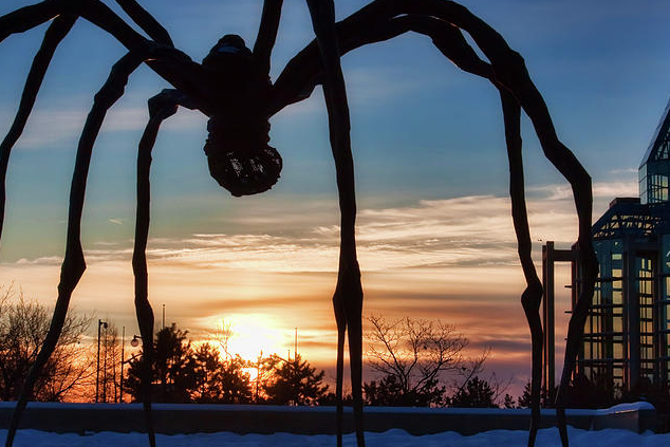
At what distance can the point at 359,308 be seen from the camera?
5.10 m

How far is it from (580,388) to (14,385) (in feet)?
67.0

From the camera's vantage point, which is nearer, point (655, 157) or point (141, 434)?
point (141, 434)

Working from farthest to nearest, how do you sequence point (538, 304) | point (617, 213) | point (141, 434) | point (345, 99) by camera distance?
point (617, 213), point (141, 434), point (538, 304), point (345, 99)

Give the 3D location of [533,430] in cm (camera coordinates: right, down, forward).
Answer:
(118, 123, 652)

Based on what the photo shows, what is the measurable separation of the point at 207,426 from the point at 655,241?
49523 millimetres

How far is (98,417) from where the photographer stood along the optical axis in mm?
10568

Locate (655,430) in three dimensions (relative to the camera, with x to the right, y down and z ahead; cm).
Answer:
(333, 215, 1144)

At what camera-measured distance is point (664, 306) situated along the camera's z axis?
5649 cm

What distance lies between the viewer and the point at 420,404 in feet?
72.6

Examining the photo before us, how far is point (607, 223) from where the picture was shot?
57.0 meters

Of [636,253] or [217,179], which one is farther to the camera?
[636,253]

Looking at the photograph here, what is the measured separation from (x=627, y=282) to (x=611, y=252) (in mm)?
1866

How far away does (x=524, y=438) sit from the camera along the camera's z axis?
9201mm

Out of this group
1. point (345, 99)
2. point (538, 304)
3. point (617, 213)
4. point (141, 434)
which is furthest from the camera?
point (617, 213)

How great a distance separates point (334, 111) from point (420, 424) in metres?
6.27

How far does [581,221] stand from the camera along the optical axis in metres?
6.21

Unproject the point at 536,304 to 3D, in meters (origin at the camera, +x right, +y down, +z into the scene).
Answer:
(1.19, 0.48, 6.45)

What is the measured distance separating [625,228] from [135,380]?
3045 centimetres

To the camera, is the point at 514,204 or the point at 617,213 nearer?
the point at 514,204

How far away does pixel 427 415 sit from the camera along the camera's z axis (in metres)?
10.9

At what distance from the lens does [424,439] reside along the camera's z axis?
30.0 feet

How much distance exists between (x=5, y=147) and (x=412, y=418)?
597 centimetres
